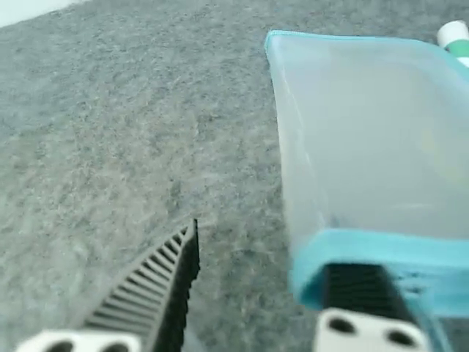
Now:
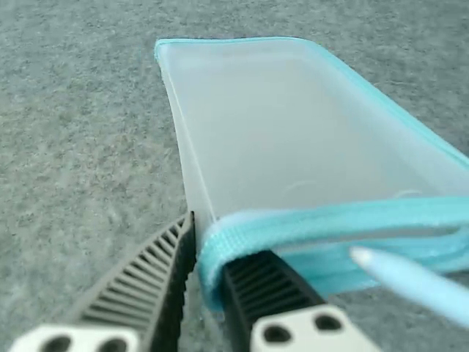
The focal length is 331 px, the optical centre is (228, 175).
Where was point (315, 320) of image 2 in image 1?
on the gripper
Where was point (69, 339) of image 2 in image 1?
on the gripper
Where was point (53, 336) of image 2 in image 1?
on the gripper
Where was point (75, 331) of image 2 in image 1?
on the gripper
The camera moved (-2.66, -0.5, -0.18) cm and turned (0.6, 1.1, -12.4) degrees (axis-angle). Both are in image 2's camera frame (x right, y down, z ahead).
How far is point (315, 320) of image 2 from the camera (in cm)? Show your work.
Same point in image 1: it moves with the camera, so can't triangulate
Depth by eye: about 7.2 cm
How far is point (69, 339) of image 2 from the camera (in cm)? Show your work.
Same point in image 1: it moves with the camera, so can't triangulate
Depth by eye: about 7.1 cm
